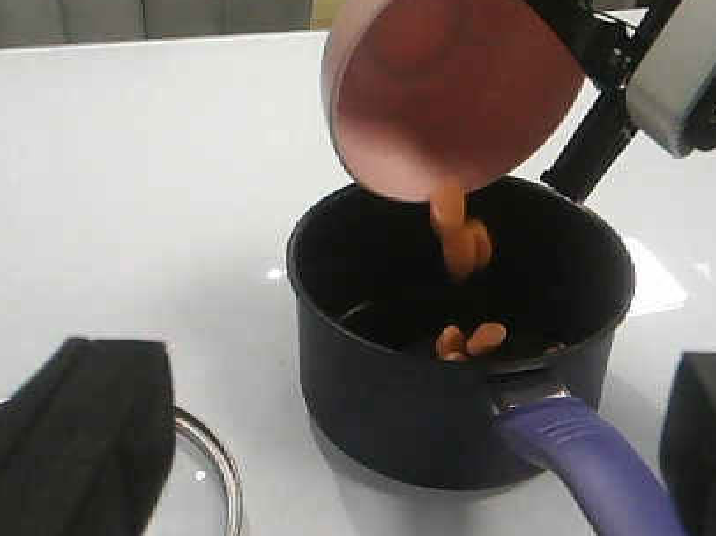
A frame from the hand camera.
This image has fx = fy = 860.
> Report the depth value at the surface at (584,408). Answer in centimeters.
34.2
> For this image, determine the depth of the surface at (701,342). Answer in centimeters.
49.8
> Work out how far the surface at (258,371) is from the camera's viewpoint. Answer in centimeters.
47.9
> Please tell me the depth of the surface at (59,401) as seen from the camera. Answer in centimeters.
9.1
